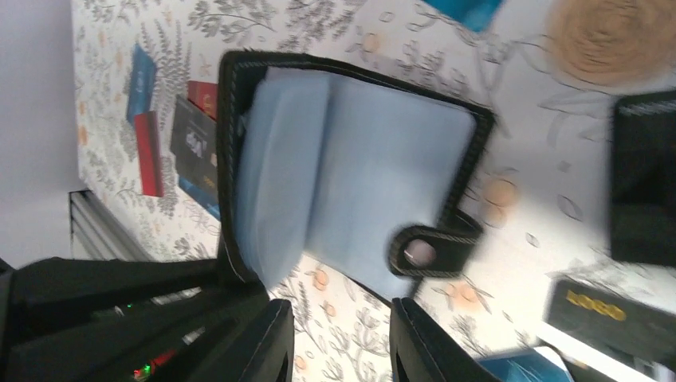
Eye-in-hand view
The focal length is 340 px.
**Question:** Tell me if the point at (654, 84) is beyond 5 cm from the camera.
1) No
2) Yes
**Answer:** 2) Yes

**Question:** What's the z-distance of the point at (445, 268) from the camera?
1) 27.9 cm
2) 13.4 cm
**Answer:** 2) 13.4 cm

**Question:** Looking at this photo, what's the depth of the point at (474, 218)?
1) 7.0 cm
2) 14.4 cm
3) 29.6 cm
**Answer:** 2) 14.4 cm

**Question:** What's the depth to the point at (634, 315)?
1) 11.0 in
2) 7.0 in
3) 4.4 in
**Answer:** 3) 4.4 in

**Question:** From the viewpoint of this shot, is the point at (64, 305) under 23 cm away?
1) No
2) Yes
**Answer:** 2) Yes

